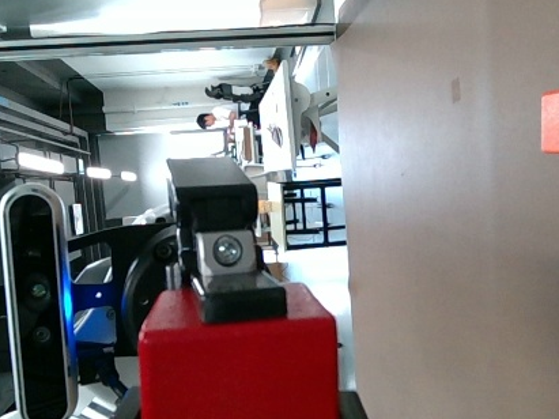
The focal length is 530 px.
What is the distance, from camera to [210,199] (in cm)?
16.5

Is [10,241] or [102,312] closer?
[10,241]

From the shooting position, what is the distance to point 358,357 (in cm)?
136.4

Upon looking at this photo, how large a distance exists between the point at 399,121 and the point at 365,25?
0.934ft

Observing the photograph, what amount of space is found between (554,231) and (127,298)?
1.392 feet

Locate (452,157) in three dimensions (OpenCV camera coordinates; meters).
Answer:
(0.237, -0.072, 0.722)

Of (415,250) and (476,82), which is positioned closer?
(476,82)

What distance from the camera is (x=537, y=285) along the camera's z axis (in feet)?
1.76

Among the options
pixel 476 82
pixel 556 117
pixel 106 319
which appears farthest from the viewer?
pixel 476 82

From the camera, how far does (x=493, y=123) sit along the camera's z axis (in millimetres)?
603

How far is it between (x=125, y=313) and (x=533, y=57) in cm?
46.8

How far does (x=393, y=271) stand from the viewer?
3.343 ft

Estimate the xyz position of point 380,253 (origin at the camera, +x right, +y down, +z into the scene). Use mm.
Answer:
(210, 93, 1096)

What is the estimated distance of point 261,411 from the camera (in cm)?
12.7

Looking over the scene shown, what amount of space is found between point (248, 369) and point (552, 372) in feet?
1.63

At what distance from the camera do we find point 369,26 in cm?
106.1

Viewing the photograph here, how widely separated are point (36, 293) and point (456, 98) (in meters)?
0.60

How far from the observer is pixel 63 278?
0.25m

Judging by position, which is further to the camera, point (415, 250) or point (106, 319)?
point (415, 250)

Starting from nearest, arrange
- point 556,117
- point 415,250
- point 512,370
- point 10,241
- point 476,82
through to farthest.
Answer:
1. point 10,241
2. point 556,117
3. point 512,370
4. point 476,82
5. point 415,250

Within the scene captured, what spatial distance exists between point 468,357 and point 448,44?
424 millimetres

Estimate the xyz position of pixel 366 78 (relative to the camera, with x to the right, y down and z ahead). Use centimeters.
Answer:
(18.2, -27.5, 110.9)

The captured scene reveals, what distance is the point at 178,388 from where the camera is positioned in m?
0.12
